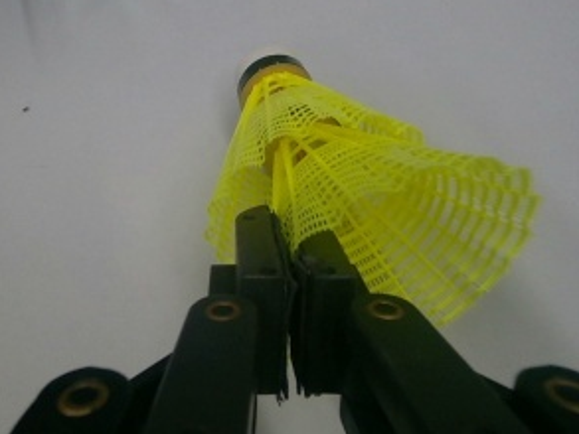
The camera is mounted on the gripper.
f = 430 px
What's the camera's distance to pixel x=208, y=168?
15.9 centimeters.
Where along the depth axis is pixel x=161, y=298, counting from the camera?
14.0 centimeters.
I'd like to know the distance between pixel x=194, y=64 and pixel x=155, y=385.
14.9 centimeters.
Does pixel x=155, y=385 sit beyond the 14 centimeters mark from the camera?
No.
